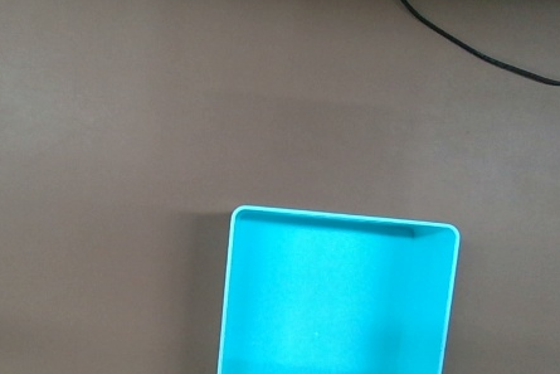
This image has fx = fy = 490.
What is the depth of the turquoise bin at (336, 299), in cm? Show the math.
Physical span ≈ 26.0 cm
Opposite edges: (220, 347), (442, 367)
Span in pixels = √((442 − 220)² + (367 − 347)²) = 223 px
Distance = focal length × physical span ÷ span in pixels = 490 × 26.0 ÷ 223 = 57.1 cm
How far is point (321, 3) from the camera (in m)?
0.58
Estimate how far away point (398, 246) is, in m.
0.60
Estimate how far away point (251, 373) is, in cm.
62.6
